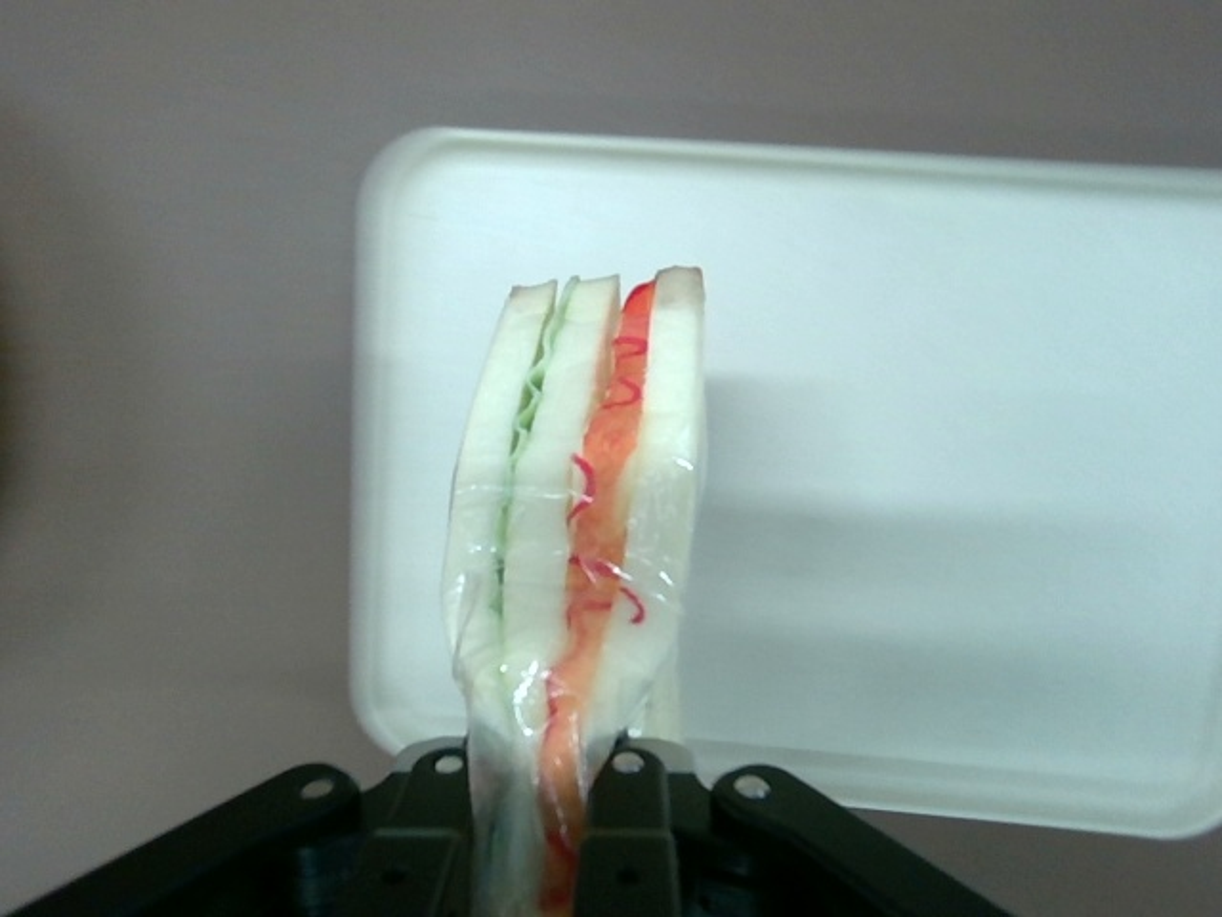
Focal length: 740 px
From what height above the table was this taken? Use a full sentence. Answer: The camera is 12.1 inches above the table.
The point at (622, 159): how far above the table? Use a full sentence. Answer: Measured up from the table, the point at (622, 159) is at 0.0 inches.
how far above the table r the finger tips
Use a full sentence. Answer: To bring its tips level with the table, the hand must descend 6.1 inches.
